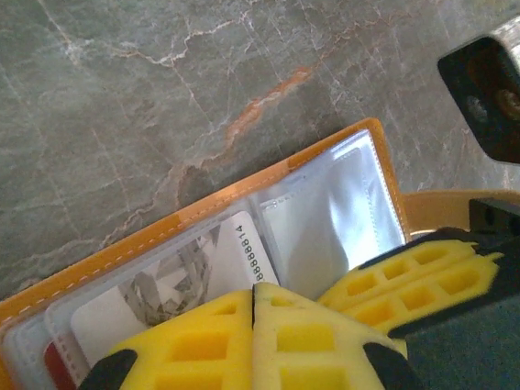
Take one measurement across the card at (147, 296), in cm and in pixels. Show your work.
Physical span ≈ 5.3 cm
Edges: (73, 330), (263, 245)
Span in pixels = sqrt((263 - 73)^2 + (330 - 245)^2) = 208 px
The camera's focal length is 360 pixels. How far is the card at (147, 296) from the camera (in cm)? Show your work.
Distance from the camera = focal length * physical span / span in pixels = 360 * 5.3 / 208 = 9.2 cm
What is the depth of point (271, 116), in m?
0.131
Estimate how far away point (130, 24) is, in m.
0.100
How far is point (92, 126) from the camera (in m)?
0.090
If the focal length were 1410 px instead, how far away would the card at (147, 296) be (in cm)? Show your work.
Distance from the camera = focal length * physical span / span in pixels = 1410 * 5.3 / 208 = 35.9 cm
